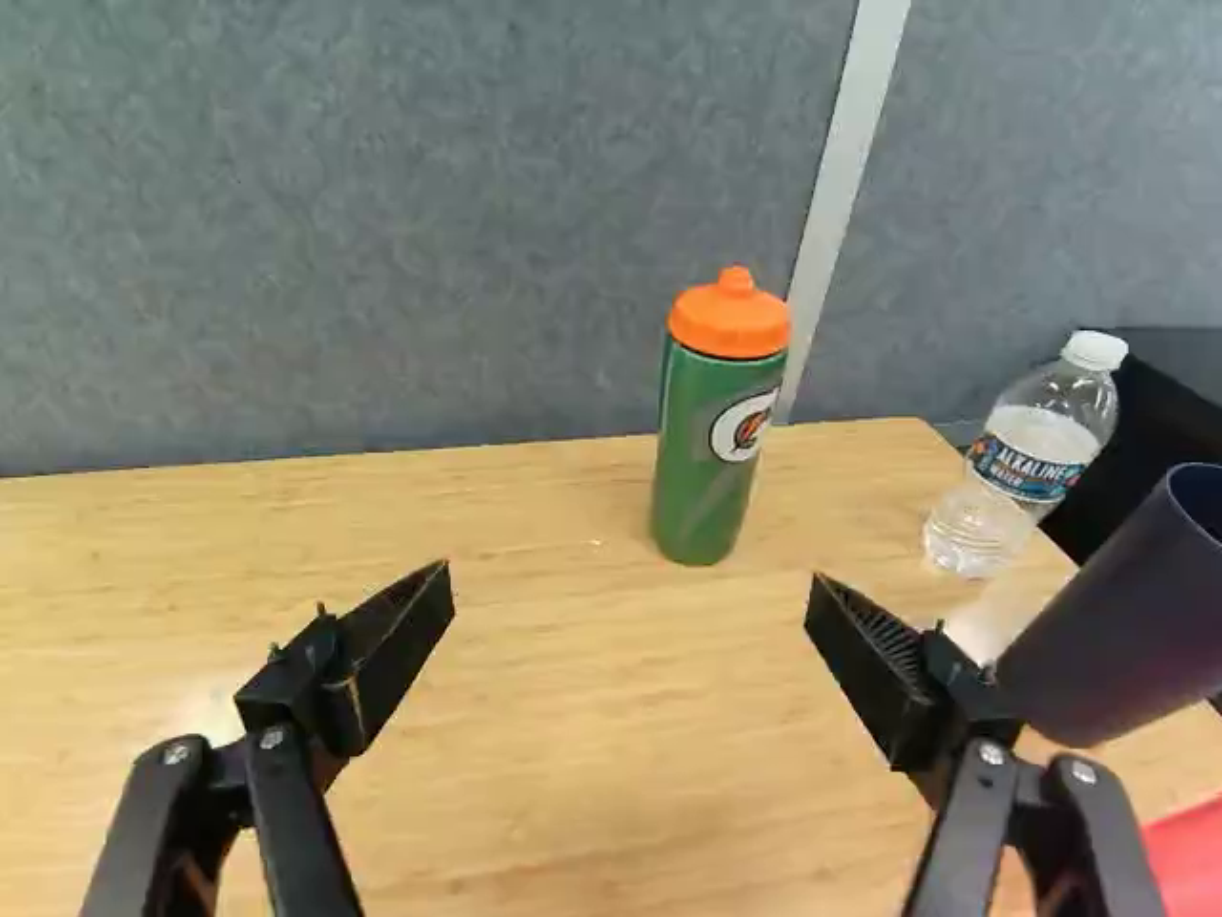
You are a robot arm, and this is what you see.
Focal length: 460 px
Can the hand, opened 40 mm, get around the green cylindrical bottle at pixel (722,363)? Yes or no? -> No.
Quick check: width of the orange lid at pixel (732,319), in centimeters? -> About 6.5 cm.
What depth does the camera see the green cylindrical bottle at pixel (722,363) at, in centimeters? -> About 25.7 cm.
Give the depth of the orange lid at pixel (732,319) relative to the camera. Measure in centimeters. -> About 25.0 cm.
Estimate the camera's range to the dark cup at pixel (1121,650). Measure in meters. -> About 0.229 m.
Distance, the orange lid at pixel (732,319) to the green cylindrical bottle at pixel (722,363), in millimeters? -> About 24 mm.
